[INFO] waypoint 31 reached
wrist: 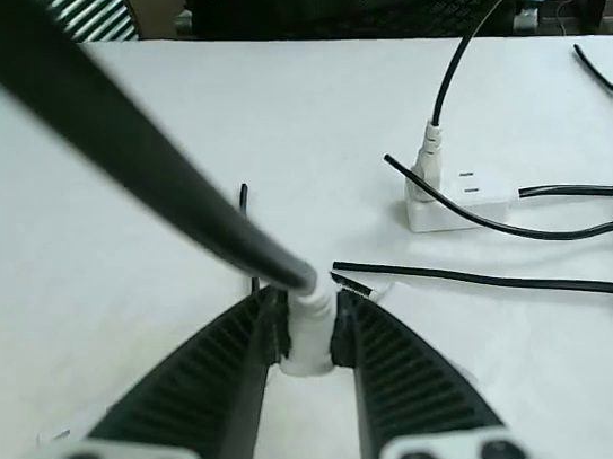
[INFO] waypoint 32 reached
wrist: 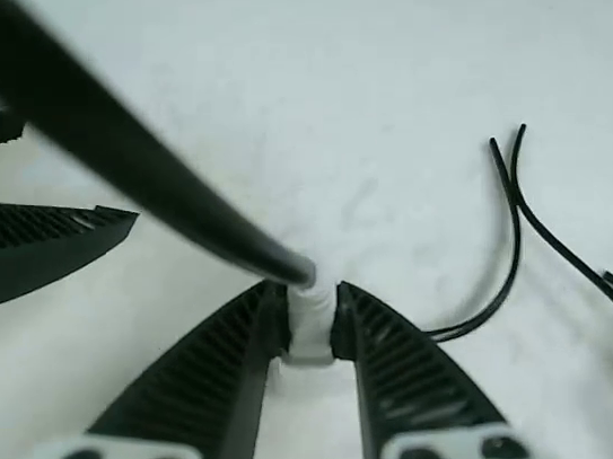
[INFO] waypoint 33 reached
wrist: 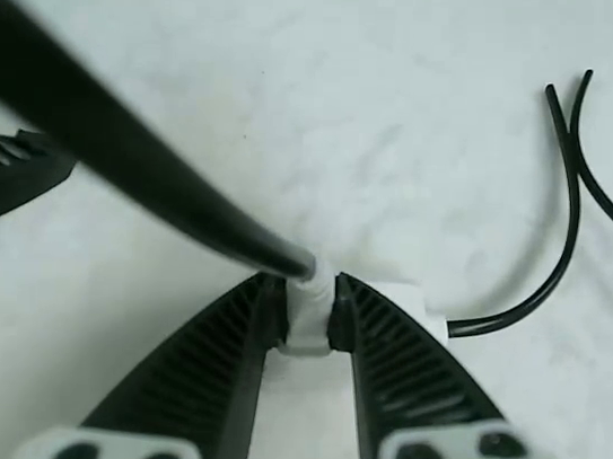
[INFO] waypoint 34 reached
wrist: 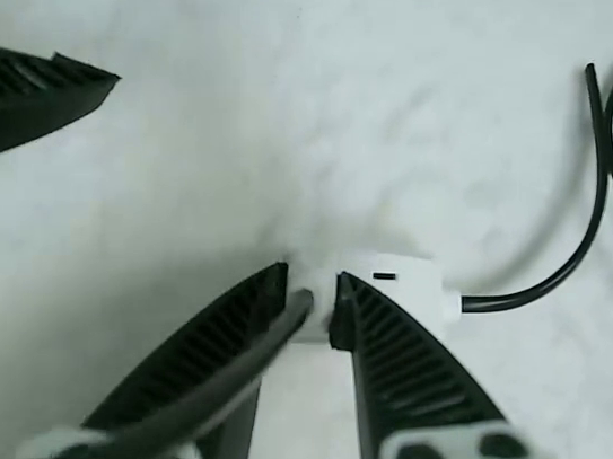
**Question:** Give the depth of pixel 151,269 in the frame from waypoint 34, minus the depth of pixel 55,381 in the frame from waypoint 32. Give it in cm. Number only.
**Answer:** -4.1

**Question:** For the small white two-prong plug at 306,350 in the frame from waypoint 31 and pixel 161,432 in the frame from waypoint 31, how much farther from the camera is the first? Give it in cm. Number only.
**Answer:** 4.3

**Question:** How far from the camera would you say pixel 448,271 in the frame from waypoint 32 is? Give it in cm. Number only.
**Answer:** 21.8

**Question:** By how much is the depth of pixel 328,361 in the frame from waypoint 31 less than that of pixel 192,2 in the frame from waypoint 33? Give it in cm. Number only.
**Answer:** 8.4

